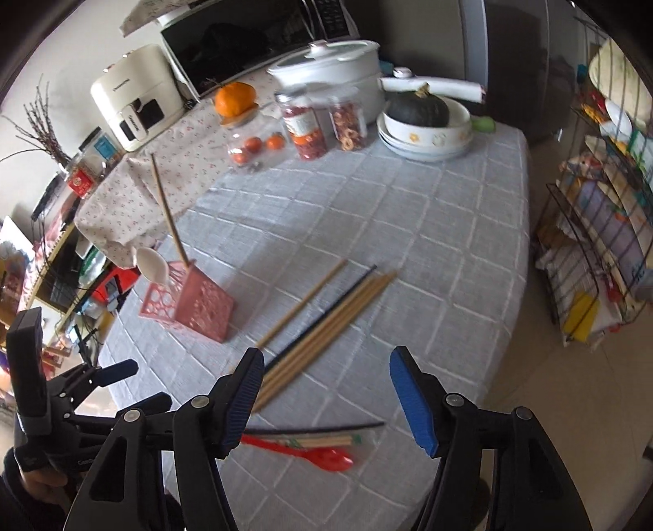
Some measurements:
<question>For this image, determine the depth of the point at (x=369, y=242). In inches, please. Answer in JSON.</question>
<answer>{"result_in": 13}</answer>
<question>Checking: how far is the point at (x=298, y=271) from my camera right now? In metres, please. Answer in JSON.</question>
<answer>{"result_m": 0.33}</answer>
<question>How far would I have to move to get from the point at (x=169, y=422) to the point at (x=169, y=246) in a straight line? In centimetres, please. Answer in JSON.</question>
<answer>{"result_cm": 48}</answer>
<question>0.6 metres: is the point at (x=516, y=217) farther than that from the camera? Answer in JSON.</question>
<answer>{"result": false}</answer>
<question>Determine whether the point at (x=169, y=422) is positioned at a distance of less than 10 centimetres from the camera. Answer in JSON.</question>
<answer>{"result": true}</answer>
